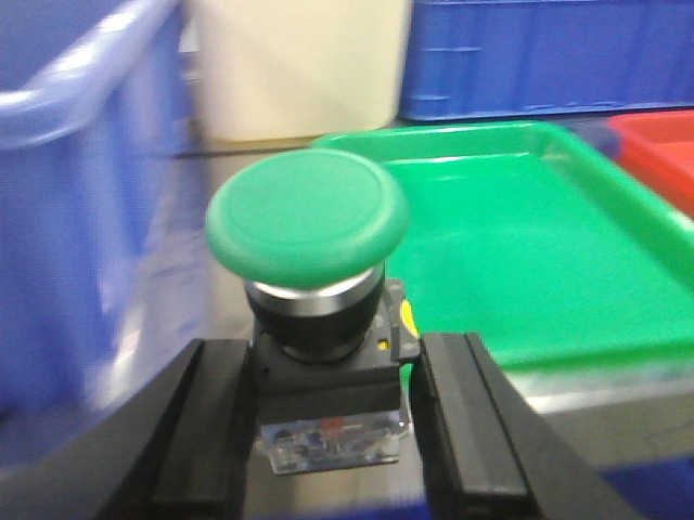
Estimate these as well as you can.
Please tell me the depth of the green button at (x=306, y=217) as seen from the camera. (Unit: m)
0.092 m
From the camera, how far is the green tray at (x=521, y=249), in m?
0.409 m
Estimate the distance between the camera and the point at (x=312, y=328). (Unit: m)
0.099 m
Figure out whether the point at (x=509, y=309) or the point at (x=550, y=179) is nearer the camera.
the point at (x=509, y=309)
